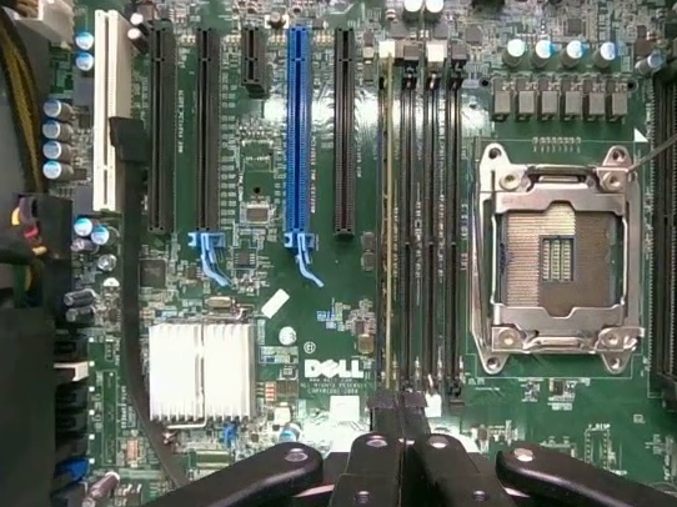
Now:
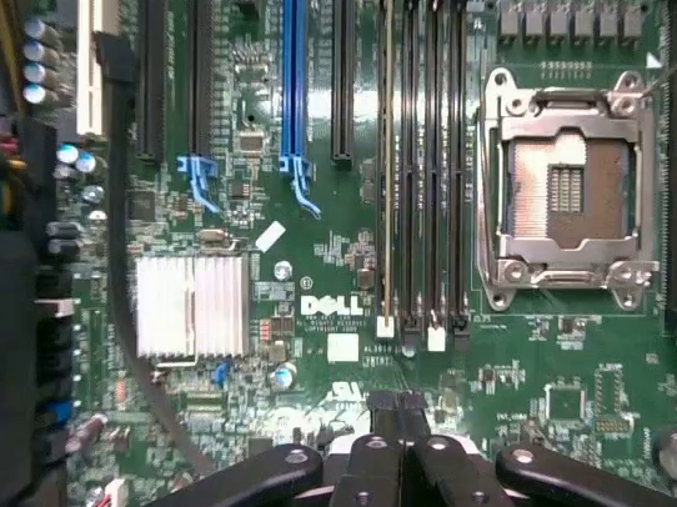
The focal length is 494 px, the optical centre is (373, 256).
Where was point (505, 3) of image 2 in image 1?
[499, 80]
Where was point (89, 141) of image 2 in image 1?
[103, 213]
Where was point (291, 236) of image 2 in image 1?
[295, 303]
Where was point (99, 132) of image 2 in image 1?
[113, 208]
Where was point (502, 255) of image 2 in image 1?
[496, 323]
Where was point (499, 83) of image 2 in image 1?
[492, 157]
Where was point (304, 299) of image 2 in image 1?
[307, 362]
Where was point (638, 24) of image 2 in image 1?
[625, 101]
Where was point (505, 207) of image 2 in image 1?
[498, 276]
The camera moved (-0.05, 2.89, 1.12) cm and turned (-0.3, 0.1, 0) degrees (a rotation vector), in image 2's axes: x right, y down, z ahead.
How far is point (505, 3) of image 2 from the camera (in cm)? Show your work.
In image 1: (499, 80)
Lens distortion: small
Without the rotation = (499, 80) rotated by (0.3, -0.1, 0) degrees = (498, 77)
Disparity in y = 77 − 3 = 74 px
Pixels from centre = 77 − 256 = -179 px
Depth = (focal length × move down − pixels from centre × move ahead) ÷ disparity = (494 × 2.89 − (-179) × 1.12) ÷ 74 = (1427.66 − (-200.48)) ÷ 74 = 1628.14 ÷ 74 = 22.0 cm
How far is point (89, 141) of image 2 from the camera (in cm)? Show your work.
In image 1: (103, 213)
Lens distortion: small
Without the rotation = (103, 213) rotated by (0.3, -0.1, 0) degrees = (102, 210)
Disparity in y = 210 − 141 = 69 px
Pixels from centre = 210 − 256 = -46 px
Depth = (focal length × move down − pixels from centre × move ahead) ÷ disparity = (494 × 2.89 − (-46) × 1.12) ÷ 69 = (1427.66 − (-51.52)) ÷ 69 = 1479.18 ÷ 69 = 21.4 cm
